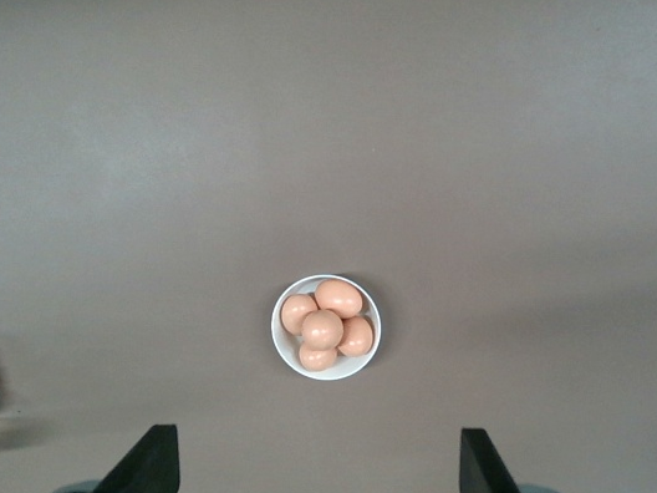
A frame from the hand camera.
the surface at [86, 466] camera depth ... 62.2 cm
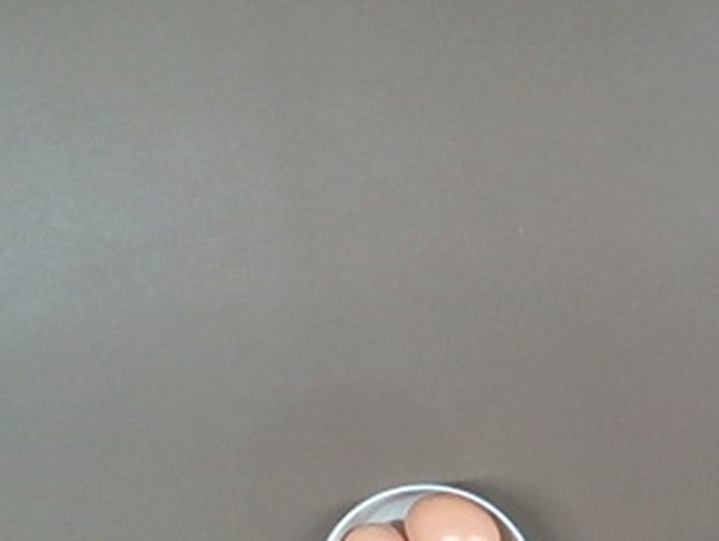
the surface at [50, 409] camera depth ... 59.2 cm
